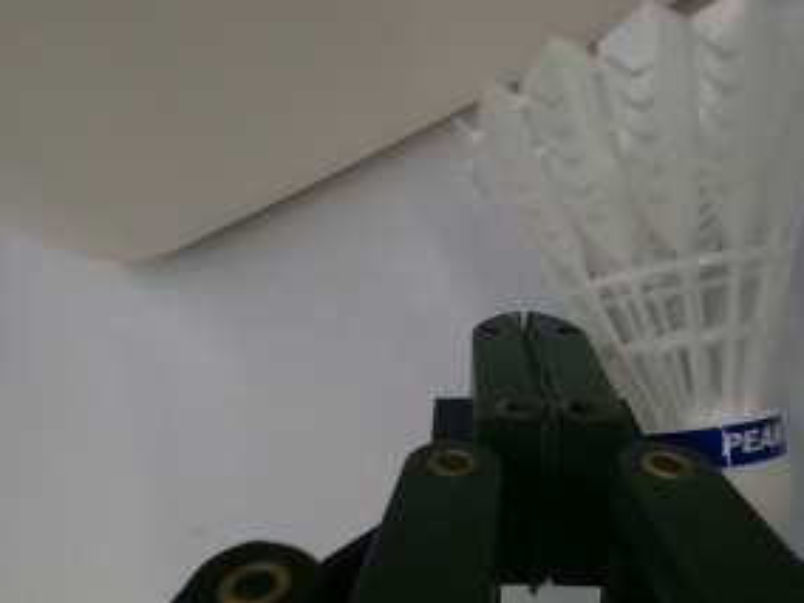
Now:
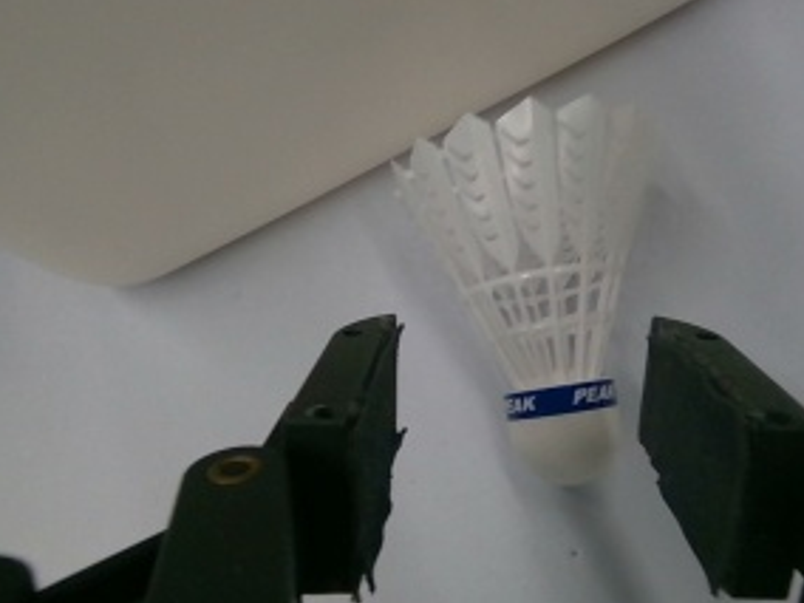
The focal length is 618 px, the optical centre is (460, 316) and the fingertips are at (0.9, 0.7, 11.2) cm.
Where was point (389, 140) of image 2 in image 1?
[452, 91]
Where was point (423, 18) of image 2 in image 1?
out of view
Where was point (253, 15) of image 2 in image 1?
out of view
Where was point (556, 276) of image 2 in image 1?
[693, 270]
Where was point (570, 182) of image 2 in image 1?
[715, 128]
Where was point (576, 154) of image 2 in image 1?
[723, 83]
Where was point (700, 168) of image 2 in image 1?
out of view
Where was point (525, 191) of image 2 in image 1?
[644, 146]
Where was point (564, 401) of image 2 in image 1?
[710, 452]
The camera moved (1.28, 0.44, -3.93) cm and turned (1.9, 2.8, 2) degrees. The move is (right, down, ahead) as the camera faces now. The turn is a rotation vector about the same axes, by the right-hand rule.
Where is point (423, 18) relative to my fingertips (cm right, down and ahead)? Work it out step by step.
In image 1: out of view, so can't triangulate
Estimated depth ≈ 14.2 cm
Right of the camera = (x - centre x) · depth / focal length = (423 - 460) · 14.2 / 618 = -0.9 cm
Down from the camera = (y - centre y) · depth / focal length = (18 - 316) · 14.2 / 618 = -6.8 cm
From the fingertips = (right, down, depth) - fingertips = (-0.9, -6.8, 14.2) - (0.9, 0.7, 11.2) = (-1.8, -7.5, 3.0) cm
Between the fingers? no
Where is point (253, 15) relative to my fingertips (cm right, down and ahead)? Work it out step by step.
In image 1: out of view, so can't triangulate
Estimated depth ≈ 12.2 cm
Right of the camera = (x - centre x) · depth / focal length = (253 - 460) · 12.2 / 618 = -4.1 cm
Down from the camera = (y - centre y) · depth / focal length = (15 - 316) · 12.2 / 618 = -5.9 cm
From the fingertips = (right, down, depth) - fingertips = (-4.1, -5.9, 12.2) - (0.9, 0.7, 11.2) = (-5.0, -6.6, 1.0) cm
Between the fingers? no
